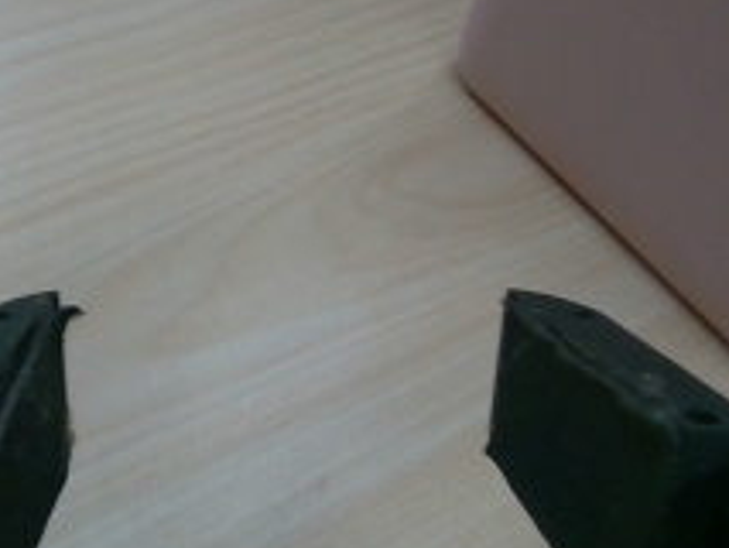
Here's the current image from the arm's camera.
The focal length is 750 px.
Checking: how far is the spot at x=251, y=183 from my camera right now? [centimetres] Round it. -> 21 centimetres
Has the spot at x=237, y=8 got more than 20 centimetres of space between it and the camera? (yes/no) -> yes
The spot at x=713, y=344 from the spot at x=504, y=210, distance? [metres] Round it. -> 0.06 metres
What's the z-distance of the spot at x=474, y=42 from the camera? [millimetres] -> 246 millimetres
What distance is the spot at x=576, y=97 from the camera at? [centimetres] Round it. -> 22 centimetres
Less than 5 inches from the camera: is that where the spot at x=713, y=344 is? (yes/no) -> no
